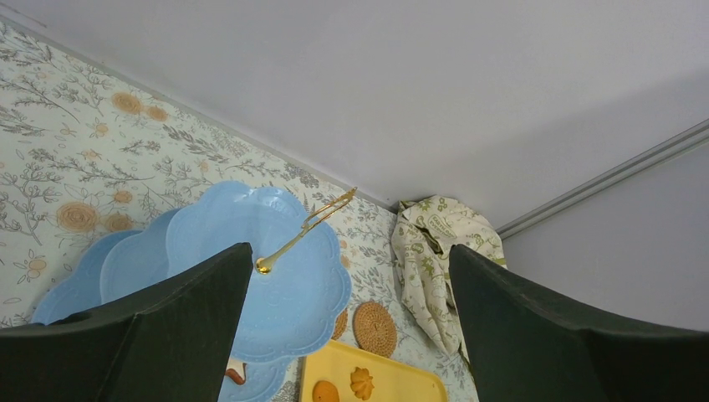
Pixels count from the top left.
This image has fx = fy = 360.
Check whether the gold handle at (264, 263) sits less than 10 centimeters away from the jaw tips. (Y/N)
N
